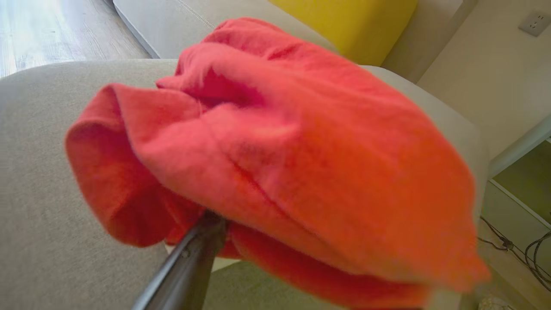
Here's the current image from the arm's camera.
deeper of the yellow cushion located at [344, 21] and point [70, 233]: the yellow cushion located at [344, 21]
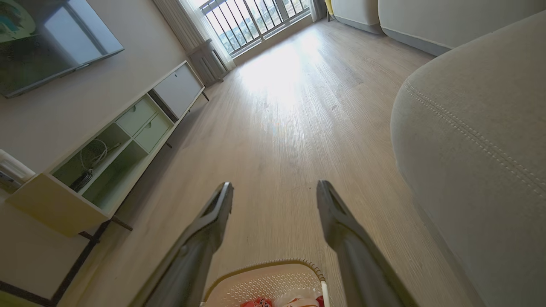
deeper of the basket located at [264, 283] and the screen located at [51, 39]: the screen
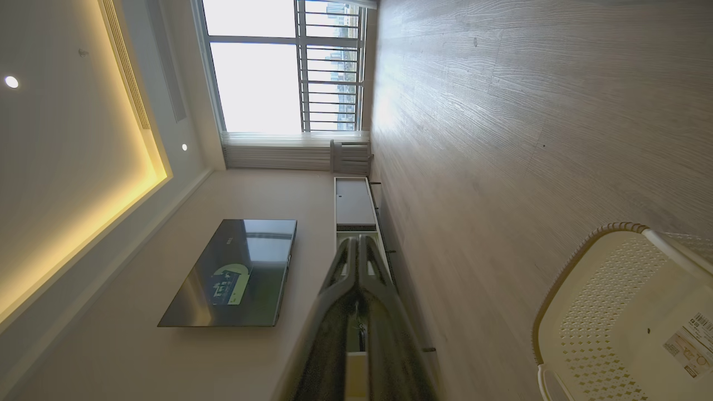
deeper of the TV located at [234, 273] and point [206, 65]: point [206, 65]
